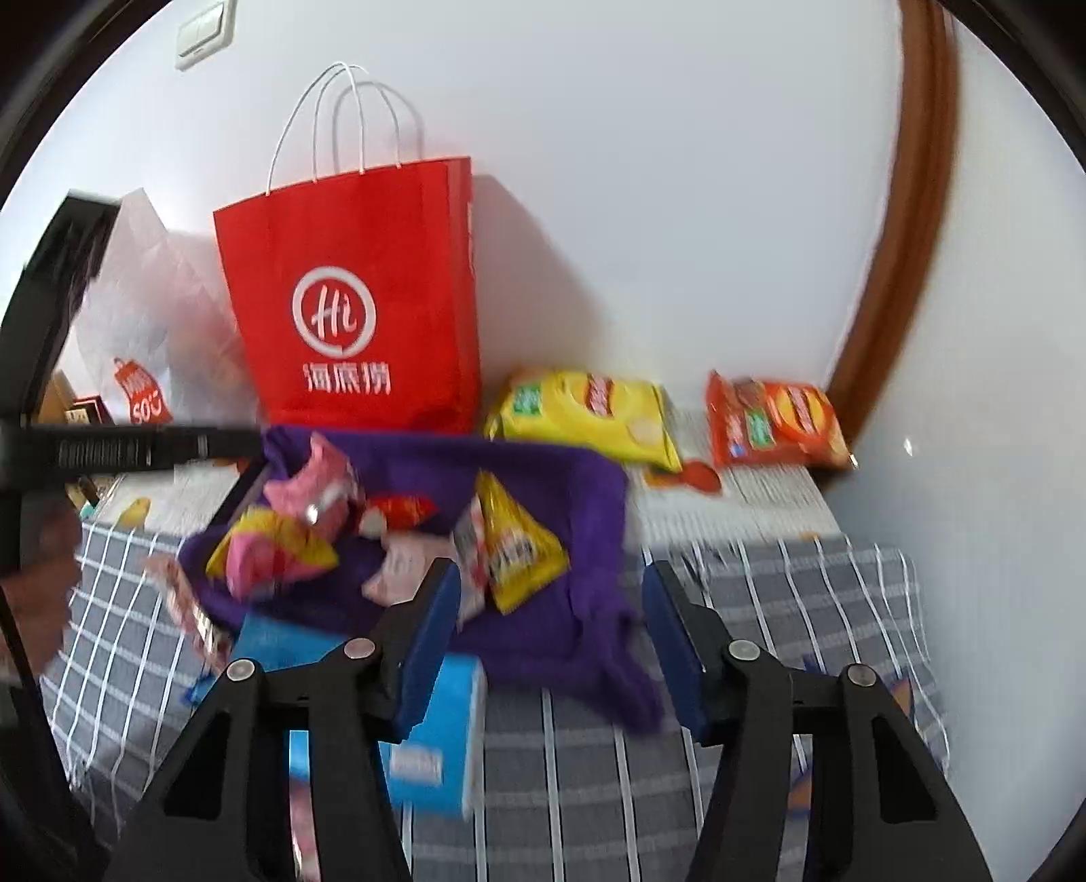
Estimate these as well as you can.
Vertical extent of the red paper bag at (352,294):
10.4 inches
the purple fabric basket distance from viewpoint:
10.2 inches
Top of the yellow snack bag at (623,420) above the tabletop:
2.1 inches
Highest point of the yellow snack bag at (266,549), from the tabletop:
2.9 inches
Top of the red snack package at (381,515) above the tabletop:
1.5 inches
